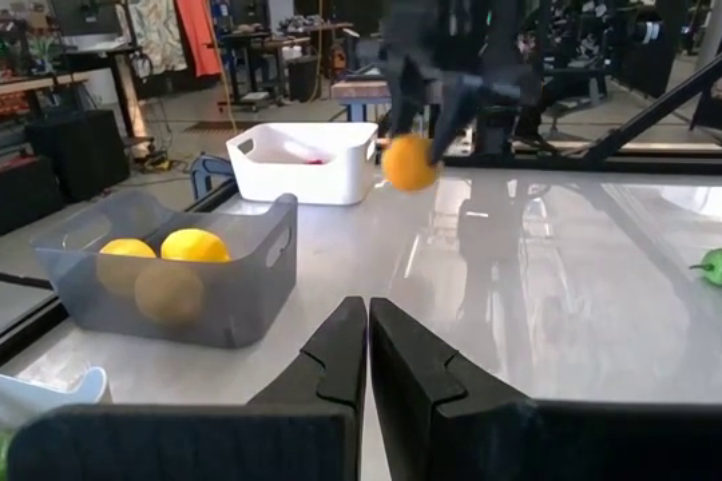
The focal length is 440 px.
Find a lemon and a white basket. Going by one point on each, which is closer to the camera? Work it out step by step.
Lemon: at (191, 245), depth: about 39.0 cm
White basket: at (272, 151), depth: about 69.6 cm
Depths: 39.0 < 69.6
Answer: lemon
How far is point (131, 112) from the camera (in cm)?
387.8
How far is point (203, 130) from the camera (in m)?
4.684
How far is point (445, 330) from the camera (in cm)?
34.1
